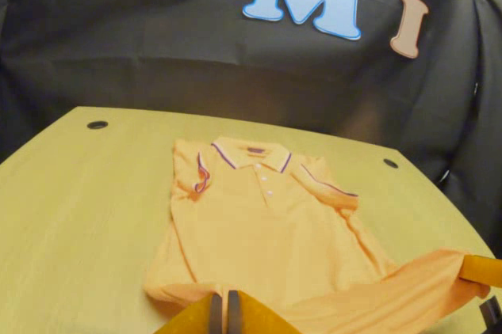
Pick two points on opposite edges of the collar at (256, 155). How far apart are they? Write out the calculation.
Real span ~ 17.4 cm
Edge pixels: (217, 151), (289, 160)
Span in the image = sqrt((289 - 217)**2 + (160 - 151)**2) = 73 px
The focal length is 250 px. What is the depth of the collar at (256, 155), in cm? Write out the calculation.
Depth = focal length * real span / span in the image = 250 * 17.4 / 73 = 59.6 cm
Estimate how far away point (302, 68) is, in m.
0.685
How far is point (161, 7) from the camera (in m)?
0.582
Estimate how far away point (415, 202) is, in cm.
52.1
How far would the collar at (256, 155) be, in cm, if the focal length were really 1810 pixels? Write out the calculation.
Depth = focal length * real span / span in the image = 1810 * 17.4 / 73 = 431.4 cm
